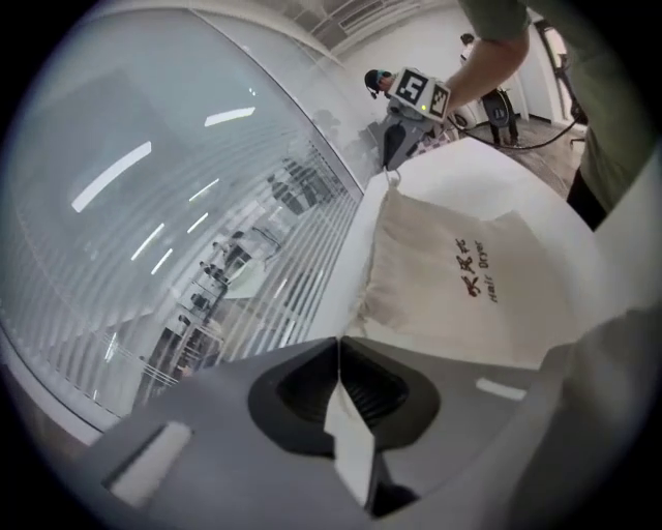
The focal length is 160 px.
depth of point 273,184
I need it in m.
About 0.407 m from the camera.

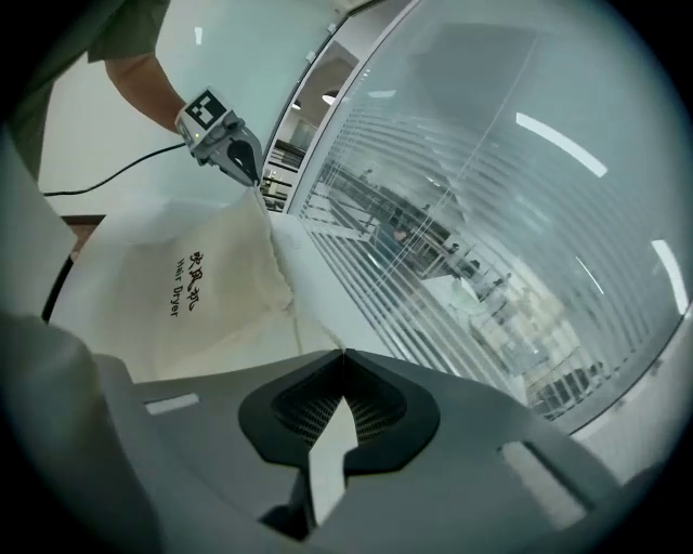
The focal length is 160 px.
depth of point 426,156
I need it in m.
About 0.319 m from the camera.

